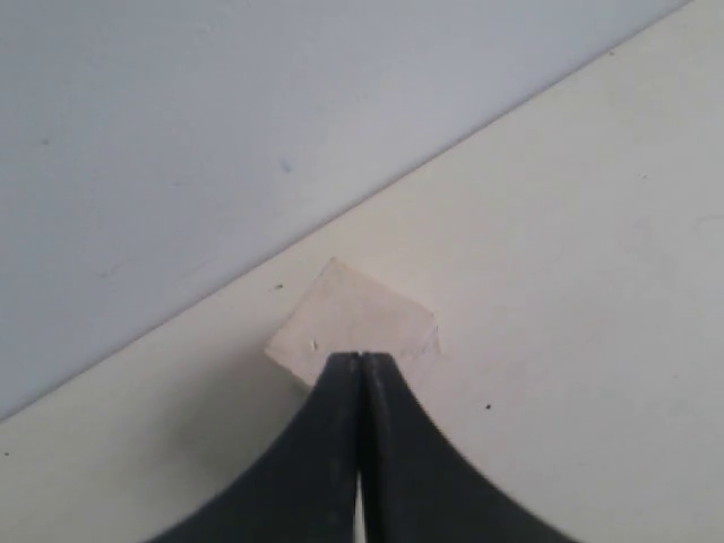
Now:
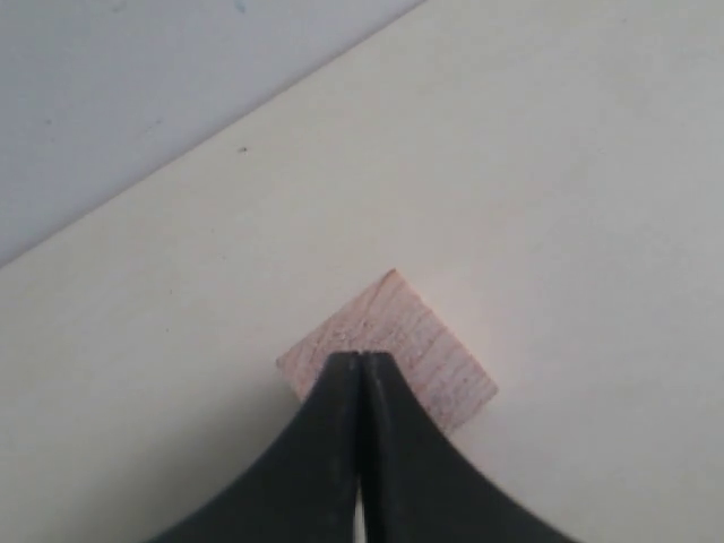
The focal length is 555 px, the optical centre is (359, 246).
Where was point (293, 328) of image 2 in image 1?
hidden
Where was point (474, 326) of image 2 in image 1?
hidden
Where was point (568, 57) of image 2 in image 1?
[593, 215]
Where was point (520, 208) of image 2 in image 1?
[548, 368]
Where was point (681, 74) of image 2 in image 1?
[702, 240]
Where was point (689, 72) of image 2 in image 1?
[710, 239]
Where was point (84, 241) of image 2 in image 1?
[132, 374]
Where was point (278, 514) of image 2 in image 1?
on the gripper
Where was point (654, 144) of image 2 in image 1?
[677, 311]
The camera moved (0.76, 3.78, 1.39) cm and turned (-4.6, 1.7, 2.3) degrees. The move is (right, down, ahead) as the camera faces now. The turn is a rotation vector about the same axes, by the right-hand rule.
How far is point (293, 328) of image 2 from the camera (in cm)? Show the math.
In image 1: hidden, so can't triangulate
Estimated depth ~ 18.3 cm
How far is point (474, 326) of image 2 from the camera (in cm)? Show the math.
In image 1: hidden, so can't triangulate
Estimated depth ~ 17.6 cm
